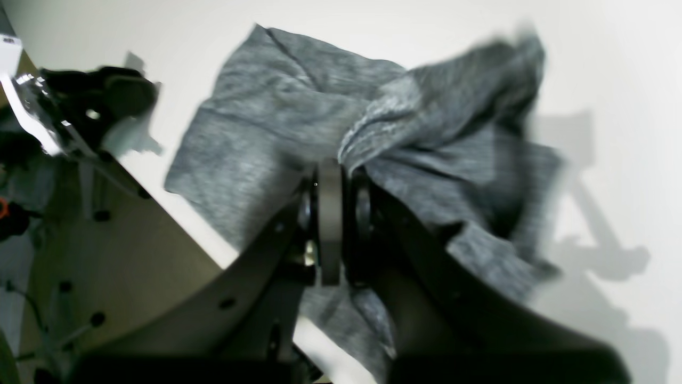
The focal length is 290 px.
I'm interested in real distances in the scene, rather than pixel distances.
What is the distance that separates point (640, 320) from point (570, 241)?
0.052 metres

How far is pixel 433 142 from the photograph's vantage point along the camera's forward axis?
0.581 ft

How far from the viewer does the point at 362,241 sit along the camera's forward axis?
3.63 inches

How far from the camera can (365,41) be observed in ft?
0.724

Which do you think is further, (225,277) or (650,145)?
(650,145)

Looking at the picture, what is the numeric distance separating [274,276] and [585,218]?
0.620 feet

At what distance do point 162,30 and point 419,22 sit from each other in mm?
251

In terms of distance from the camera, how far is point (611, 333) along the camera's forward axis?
160 millimetres

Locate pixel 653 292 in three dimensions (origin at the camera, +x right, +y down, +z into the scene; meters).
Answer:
(0.169, 0.054, 0.156)

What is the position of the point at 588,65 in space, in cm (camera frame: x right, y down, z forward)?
(14.7, -7.6, 17.3)

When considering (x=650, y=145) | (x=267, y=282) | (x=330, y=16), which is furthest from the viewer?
(x=330, y=16)

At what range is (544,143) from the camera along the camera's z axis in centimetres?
17.6

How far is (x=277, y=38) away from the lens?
0.243 metres

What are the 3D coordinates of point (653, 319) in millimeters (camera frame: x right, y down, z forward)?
(168, 69, 154)

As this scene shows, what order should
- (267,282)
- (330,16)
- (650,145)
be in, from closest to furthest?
(267,282), (650,145), (330,16)

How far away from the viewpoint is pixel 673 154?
0.159 meters

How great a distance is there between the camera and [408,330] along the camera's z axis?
6.9cm

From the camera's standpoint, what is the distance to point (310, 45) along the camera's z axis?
233 millimetres

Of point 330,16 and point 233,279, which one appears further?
point 330,16

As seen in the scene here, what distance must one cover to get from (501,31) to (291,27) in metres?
0.158

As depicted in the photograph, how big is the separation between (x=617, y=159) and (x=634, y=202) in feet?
0.085

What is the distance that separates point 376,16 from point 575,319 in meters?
0.240

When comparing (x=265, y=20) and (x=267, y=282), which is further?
(x=265, y=20)
